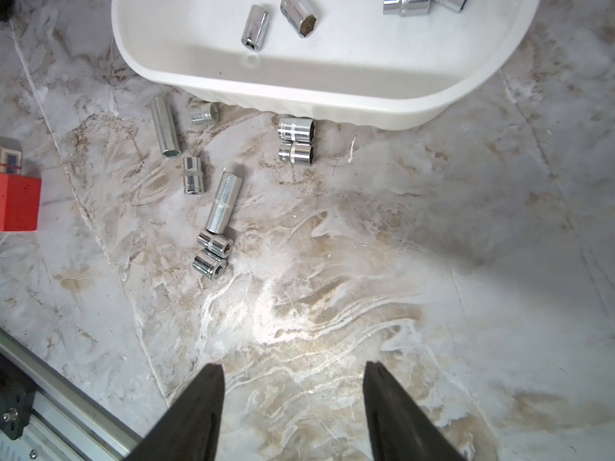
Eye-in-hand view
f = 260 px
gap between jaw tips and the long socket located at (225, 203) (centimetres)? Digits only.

15.1

